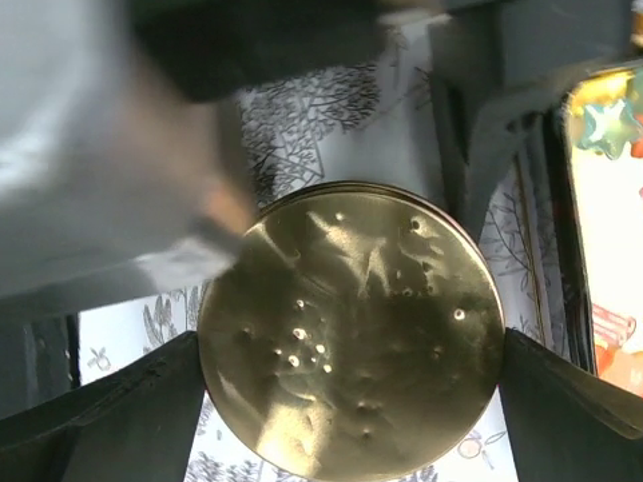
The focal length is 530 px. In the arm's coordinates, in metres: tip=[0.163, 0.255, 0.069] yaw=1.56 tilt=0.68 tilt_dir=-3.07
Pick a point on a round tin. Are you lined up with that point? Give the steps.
Round tin: at (350, 330)
Where the gripper would land if it went straight down: (353, 342)
Offset right in the image ~ 0.000 m
Offset up in the image ~ 0.007 m
Image right, in the arm's axes = (cos(yaw), sin(yaw)) = (cos(1.56), sin(1.56)) = (0.011, 1.000)
Image up, in the arm's axes = (-sin(yaw), cos(yaw)) = (-1.000, 0.011)
Move = offset right * image right + offset up * image up = 0.000 * (0.011, 1.000) + 0.007 * (-1.000, 0.011) = (-0.007, 0.000) m
Goal = tip + move = (0.163, 0.255) + (-0.007, 0.000) = (0.156, 0.255) m
Length of the move = sqrt((-0.007)**2 + 0.000**2) = 0.007 m
Lined up (within 0.02 m)? 0.007 < 0.02, so yes
